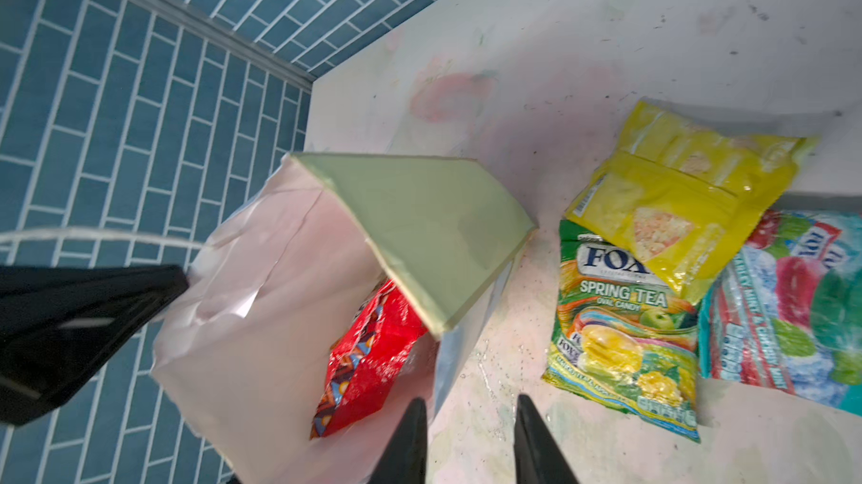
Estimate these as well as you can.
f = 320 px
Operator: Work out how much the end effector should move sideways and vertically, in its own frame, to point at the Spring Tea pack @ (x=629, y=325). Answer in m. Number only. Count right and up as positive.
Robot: 0.144, -0.107
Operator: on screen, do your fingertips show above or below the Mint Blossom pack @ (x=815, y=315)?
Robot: below
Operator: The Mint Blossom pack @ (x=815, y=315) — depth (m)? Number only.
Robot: 0.211
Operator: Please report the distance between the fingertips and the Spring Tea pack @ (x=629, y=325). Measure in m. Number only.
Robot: 0.234
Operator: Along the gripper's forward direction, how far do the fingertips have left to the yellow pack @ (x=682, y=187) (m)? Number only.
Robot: 0.180
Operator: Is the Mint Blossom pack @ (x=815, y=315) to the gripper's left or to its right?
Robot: right
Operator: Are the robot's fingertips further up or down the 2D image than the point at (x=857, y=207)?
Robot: down
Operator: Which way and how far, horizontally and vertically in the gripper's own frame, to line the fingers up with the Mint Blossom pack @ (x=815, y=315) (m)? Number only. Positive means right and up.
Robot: 0.233, -0.055
